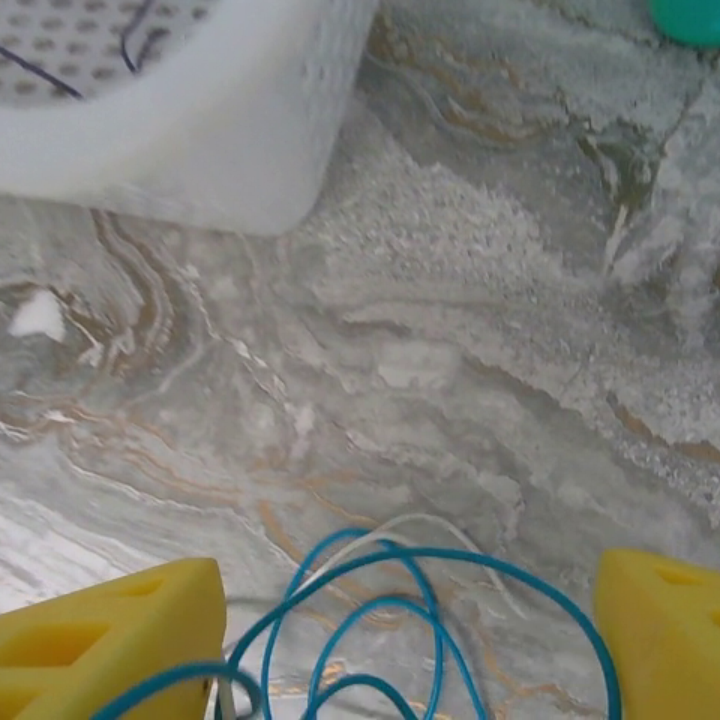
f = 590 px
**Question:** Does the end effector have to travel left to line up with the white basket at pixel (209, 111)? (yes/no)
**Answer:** Yes.

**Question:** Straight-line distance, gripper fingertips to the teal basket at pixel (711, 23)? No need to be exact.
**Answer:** 17 cm.

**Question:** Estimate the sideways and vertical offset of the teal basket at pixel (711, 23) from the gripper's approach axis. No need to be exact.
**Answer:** Right by 9 cm / up by 9 cm.

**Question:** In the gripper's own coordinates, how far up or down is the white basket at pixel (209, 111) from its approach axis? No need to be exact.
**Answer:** Up by 7 cm.

